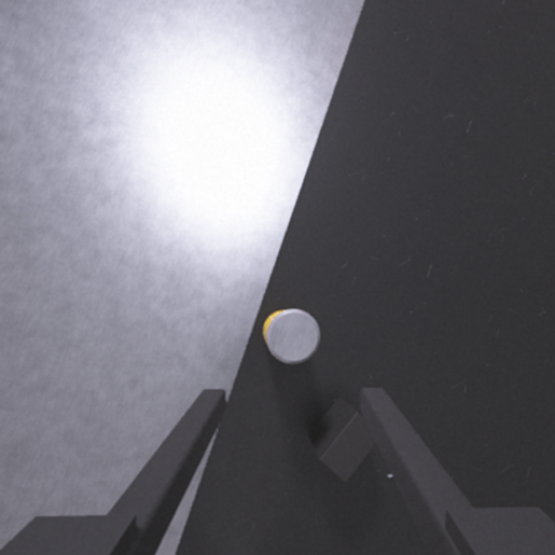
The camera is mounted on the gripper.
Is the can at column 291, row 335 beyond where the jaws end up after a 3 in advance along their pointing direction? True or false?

True.

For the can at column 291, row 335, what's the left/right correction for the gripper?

The side offset from the fingertips to the can at column 291, row 335 works out to 0.1 in to the left.

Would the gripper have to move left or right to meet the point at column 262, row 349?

The side of the gripper that the point at column 262, row 349 is on is the left.

